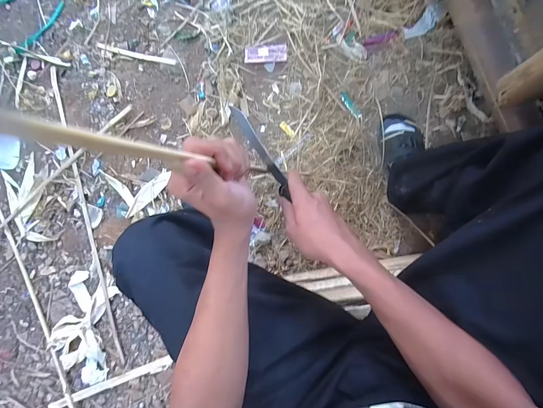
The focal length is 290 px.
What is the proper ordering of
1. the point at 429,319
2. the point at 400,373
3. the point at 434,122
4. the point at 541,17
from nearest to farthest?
the point at 429,319 → the point at 400,373 → the point at 541,17 → the point at 434,122

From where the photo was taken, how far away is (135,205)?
0.88m

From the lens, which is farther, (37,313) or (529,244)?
(37,313)

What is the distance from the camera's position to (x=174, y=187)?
0.26 meters

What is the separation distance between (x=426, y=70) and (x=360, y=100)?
184 mm

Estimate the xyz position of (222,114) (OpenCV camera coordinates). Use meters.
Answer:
(-0.149, -0.270, 0.866)

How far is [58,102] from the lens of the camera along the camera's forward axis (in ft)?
3.12

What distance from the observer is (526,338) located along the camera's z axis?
0.31 meters

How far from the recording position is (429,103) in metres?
0.76

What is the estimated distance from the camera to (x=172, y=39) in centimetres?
90.4

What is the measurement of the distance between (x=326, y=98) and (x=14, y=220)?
109.9 centimetres

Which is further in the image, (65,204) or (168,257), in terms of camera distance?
(65,204)

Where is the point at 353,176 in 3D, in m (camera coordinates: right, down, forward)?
(0.220, -0.074, 0.771)

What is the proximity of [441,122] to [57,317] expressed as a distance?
1302mm

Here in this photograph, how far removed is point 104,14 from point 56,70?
24.4 centimetres

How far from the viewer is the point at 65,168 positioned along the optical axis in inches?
37.15

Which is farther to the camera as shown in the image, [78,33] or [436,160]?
[78,33]

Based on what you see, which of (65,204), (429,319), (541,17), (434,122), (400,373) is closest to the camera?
(429,319)

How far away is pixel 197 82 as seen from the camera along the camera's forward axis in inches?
34.79

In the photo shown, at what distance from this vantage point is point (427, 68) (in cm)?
76.6

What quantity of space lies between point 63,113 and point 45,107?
0.202ft

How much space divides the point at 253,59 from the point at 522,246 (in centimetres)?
78.3

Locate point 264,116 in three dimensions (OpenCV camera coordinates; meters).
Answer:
(-0.020, -0.260, 0.853)
